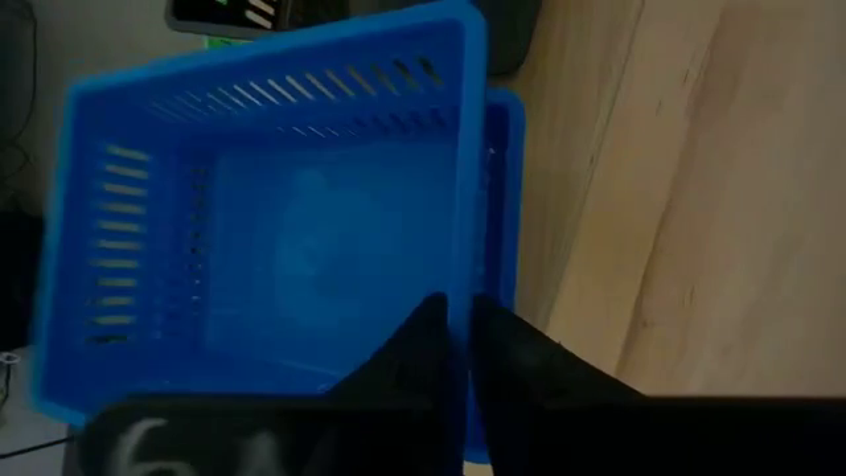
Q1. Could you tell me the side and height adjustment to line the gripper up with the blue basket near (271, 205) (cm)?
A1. 8.2 to the left, then 0.4 up

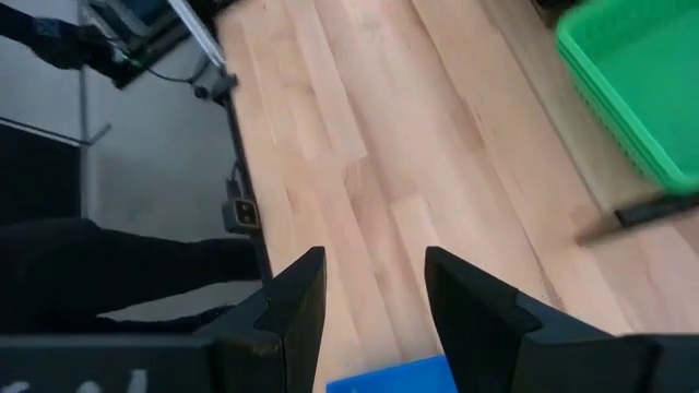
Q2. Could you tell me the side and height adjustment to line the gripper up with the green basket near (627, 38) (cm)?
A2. 17.3 to the right, then 7.4 up

